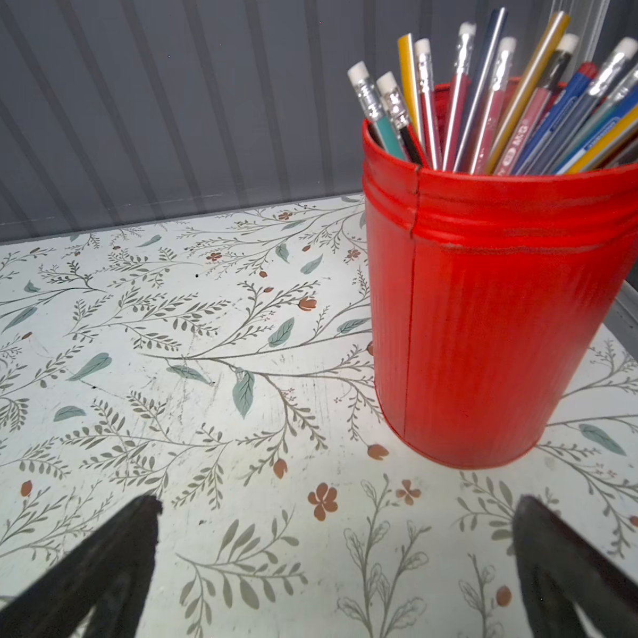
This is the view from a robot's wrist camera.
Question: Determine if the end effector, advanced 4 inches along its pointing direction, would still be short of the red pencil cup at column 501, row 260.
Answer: No

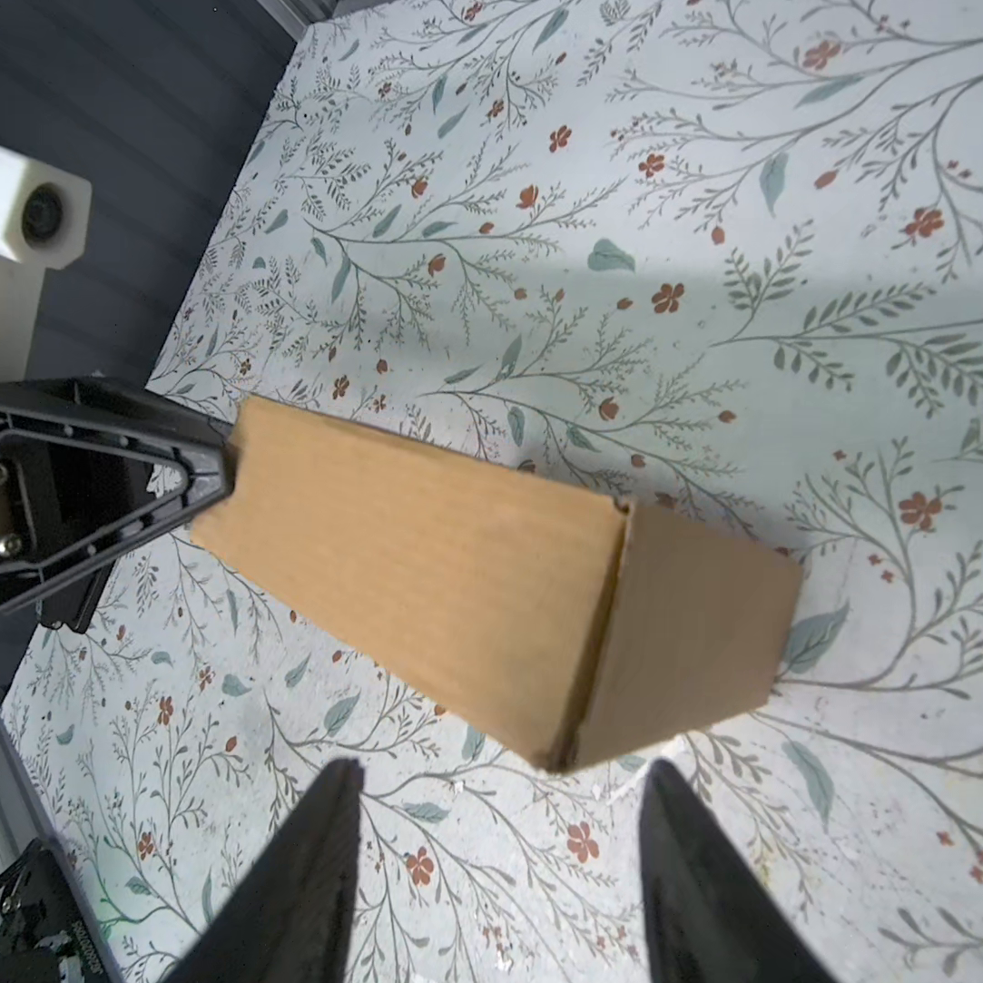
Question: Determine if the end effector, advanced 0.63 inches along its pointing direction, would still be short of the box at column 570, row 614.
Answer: Yes

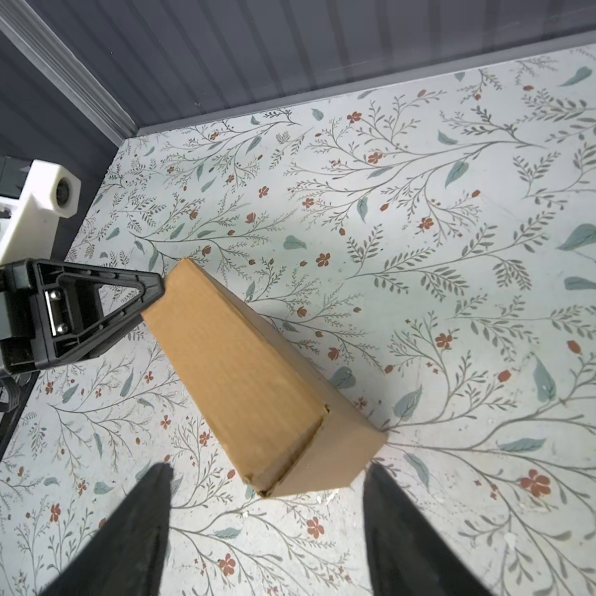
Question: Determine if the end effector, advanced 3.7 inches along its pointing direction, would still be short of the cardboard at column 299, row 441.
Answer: No

